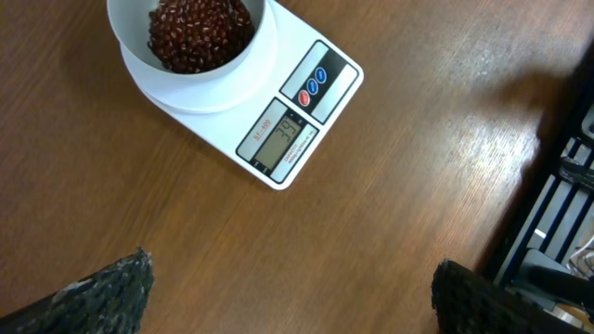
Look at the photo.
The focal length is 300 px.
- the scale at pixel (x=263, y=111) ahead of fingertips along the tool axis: 0.218 m
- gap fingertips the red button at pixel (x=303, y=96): 0.231 m
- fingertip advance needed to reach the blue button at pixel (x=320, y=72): 0.244 m
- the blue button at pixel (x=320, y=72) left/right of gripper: right
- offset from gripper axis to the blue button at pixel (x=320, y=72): 0.023 m to the right; 0.024 m up
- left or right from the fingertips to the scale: left
